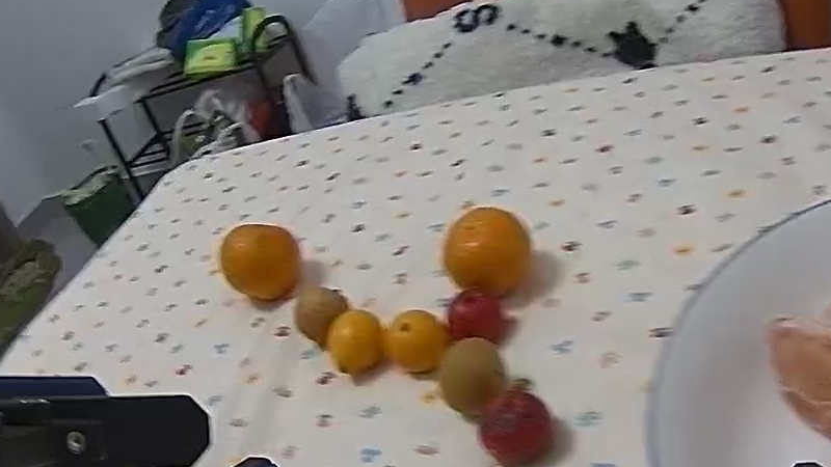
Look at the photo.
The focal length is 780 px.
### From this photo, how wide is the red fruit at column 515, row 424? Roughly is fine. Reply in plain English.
Around 27 millimetres across.

